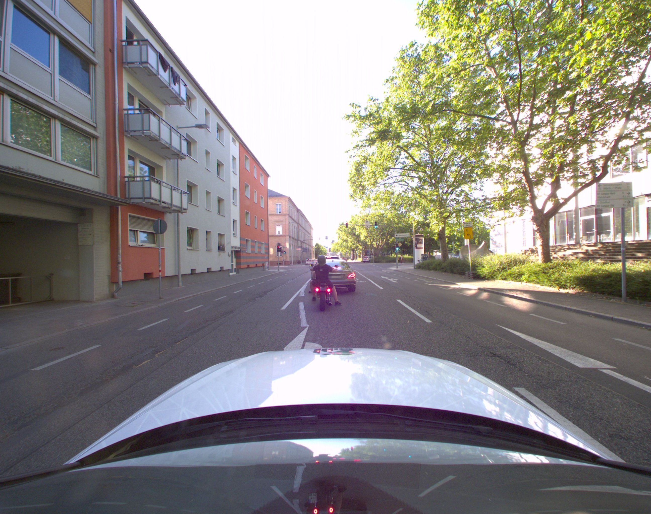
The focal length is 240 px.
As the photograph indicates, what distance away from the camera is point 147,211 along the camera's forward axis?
1120cm

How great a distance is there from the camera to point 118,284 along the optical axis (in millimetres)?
9610

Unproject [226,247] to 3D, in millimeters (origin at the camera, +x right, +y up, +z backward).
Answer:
(-8237, 635, -19336)

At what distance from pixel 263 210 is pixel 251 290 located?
19340 mm

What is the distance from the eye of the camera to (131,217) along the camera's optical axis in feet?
35.2

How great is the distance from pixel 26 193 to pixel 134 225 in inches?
154

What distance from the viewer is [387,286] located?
39.3 ft

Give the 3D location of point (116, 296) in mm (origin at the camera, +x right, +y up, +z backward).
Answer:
(-8389, -1586, -9574)

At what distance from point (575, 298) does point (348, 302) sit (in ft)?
23.9

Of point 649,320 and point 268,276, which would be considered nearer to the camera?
point 649,320

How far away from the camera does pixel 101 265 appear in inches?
359

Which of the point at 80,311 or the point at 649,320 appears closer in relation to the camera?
the point at 649,320

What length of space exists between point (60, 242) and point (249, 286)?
759 cm

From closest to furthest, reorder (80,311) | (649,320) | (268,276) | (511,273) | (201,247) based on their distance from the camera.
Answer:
(649,320) → (80,311) → (511,273) → (201,247) → (268,276)

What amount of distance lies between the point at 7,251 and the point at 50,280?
1.94 meters

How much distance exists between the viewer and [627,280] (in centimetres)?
748

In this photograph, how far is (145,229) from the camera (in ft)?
37.5

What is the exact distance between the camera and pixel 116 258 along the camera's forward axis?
9.56 meters

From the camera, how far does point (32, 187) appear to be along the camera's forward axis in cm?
677

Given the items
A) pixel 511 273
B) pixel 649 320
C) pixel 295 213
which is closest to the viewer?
pixel 649 320

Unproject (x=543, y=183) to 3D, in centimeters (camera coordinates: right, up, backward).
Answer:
(1056, 352, -1205)

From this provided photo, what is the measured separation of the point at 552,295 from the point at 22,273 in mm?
19194
